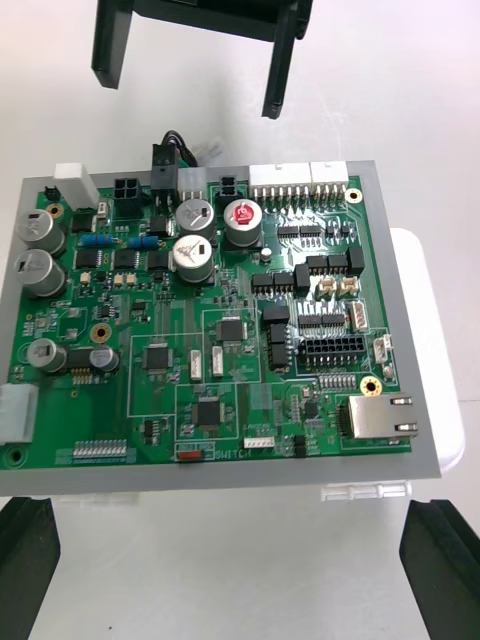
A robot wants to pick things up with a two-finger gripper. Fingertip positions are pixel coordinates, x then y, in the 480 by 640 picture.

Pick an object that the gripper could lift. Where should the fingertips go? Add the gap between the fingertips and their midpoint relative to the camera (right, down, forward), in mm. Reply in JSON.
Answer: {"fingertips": [[197, 193], [199, 308]], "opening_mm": 63, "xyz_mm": [-17, -35, 189]}

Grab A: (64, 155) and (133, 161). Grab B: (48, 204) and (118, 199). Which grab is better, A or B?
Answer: B

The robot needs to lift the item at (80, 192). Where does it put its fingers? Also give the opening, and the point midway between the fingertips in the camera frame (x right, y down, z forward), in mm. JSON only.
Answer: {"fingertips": [[48, 195], [119, 204]], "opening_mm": 38, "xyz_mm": [-76, -61, 197]}

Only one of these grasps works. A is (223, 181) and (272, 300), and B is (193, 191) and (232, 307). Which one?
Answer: A

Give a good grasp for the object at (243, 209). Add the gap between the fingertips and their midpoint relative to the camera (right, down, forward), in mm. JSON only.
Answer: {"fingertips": [[245, 284], [251, 190]], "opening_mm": 53, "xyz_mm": [7, -42, 190]}

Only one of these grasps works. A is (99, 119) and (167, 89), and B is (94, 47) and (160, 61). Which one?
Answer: B

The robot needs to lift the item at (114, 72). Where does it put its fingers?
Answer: [[71, 68], [165, 72]]

